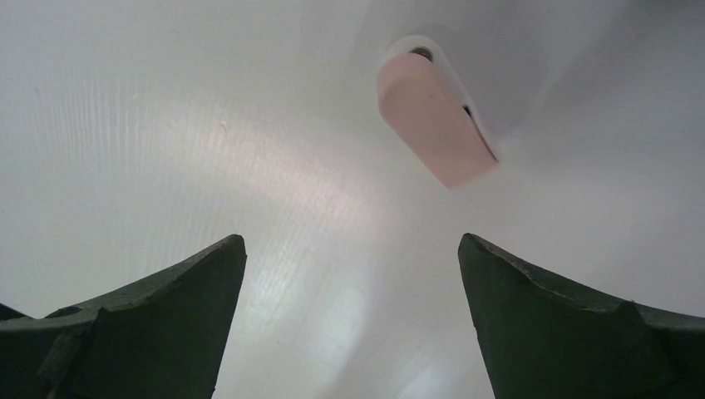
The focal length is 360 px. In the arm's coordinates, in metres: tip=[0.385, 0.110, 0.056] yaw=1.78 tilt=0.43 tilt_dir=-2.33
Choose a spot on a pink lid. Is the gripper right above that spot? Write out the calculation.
Pink lid: pixel (421, 111)
Where the gripper would land: (374, 185)
Error right in the picture: about 0.023 m
Error up in the picture: about 0.054 m
Picture right, in the arm's axes = (cos(yaw), sin(yaw)) = (cos(1.78), sin(1.78)) = (-0.208, 0.978)
Picture up, in the arm's axes = (-sin(yaw), cos(yaw)) = (-0.978, -0.208)
Move = error right * picture right + error up * picture up = 0.023 * (-0.208, 0.978) + 0.054 * (-0.978, -0.208) = (-0.058, 0.011) m
New position = tip + move = (0.385, 0.110) + (-0.058, 0.011) = (0.327, 0.121) m
Length of the move = sqrt((-0.058)^2 + 0.011^2) = 0.059 m
Lined up (within 0.02 m)? 0.059 >= 0.02, so no
